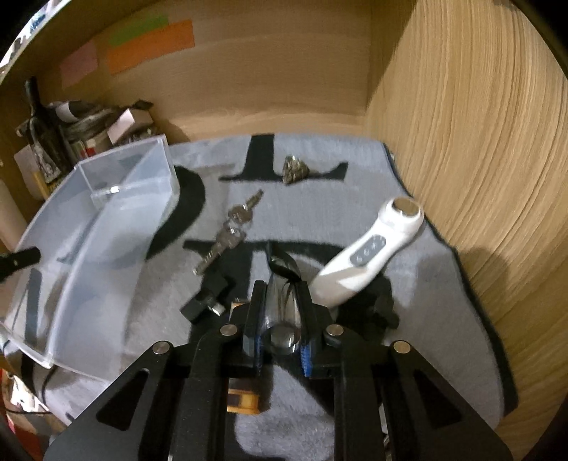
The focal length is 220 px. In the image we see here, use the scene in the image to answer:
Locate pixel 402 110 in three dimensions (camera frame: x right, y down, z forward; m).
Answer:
(0.168, -0.168, 0.224)

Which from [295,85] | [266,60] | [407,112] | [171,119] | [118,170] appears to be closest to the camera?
[407,112]

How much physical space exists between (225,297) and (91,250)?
0.592 ft

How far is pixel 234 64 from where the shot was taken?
299 millimetres

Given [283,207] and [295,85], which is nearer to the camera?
[283,207]

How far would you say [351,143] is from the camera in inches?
11.89

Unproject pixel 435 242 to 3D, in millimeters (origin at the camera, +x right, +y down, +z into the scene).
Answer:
(155, 7, 175)

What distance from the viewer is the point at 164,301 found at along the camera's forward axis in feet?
0.519

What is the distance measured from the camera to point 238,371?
2.55 inches

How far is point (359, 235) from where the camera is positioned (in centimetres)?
20.0

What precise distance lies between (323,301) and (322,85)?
0.371 metres

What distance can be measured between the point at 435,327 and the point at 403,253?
7.4 centimetres

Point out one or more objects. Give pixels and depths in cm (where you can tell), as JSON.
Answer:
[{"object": "small black block", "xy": [206, 301], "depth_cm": 15.4}, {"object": "grey towel", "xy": [301, 434]}, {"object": "metal tube", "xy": [283, 312]}, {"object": "knobbly metal trinket", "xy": [295, 169], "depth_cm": 25.2}, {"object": "black strap", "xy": [284, 270], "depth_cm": 12.2}]

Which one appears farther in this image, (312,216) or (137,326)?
(312,216)

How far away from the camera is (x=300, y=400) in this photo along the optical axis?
0.351 ft

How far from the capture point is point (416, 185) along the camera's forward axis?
0.225 m

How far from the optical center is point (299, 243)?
197 mm

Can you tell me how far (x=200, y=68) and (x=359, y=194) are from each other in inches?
14.03
